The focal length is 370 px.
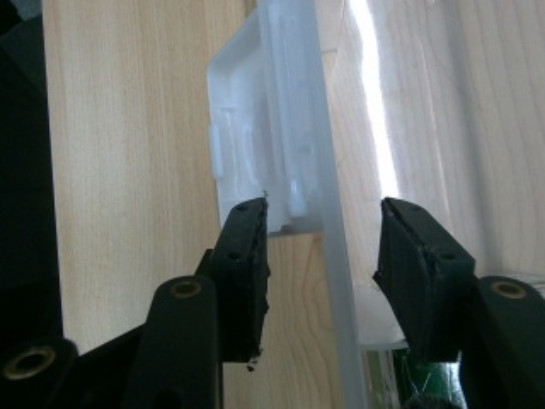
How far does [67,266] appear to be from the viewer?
0.191 m

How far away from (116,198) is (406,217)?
15.3 cm

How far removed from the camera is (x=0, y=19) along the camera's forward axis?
16.04 inches

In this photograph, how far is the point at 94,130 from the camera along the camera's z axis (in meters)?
0.198

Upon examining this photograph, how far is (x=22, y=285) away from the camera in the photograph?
217mm

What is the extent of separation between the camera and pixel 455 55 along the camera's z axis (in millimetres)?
183

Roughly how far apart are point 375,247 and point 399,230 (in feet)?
0.309

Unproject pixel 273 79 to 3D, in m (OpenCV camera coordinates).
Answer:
(0.000, -0.030, 0.089)

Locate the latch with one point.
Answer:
(249, 128)

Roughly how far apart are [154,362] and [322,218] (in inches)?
1.74

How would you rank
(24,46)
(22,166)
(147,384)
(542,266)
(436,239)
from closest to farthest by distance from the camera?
(147,384), (436,239), (542,266), (22,166), (24,46)

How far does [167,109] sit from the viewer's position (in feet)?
0.640

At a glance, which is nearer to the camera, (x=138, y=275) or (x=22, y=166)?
(x=138, y=275)

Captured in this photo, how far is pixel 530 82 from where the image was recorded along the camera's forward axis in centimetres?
17.8

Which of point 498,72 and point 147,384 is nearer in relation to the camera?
point 147,384

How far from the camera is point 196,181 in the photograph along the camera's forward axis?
190 millimetres

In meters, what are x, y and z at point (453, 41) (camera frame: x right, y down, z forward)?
(0.093, -0.084, 0.184)

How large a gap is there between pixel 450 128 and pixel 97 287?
0.193 m
